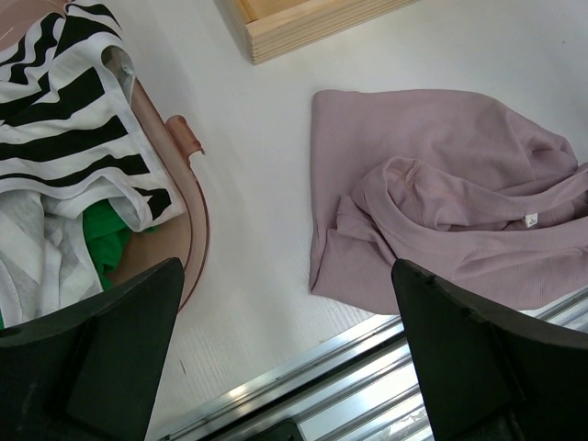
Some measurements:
How far apart are the jaw tips and the translucent pink plastic tub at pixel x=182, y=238? Roughly is fine. Tell me briefly.
Answer: Roughly 252 millimetres.
What left-right shift would put the TCP in line with the striped cloth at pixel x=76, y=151? Roughly is fine. Tell me briefly.
Answer: 187 millimetres to the left, roughly.
Tell the distance of the fingers tips to the pale pink garment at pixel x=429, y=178. Roughly is fine. Tell me briefly.
Answer: Approximately 272 millimetres.
How far away along the pointing direction is the striped cloth from the gripper fingertips? Roughly is fine. Tell me briefly.
Answer: Approximately 162 millimetres.
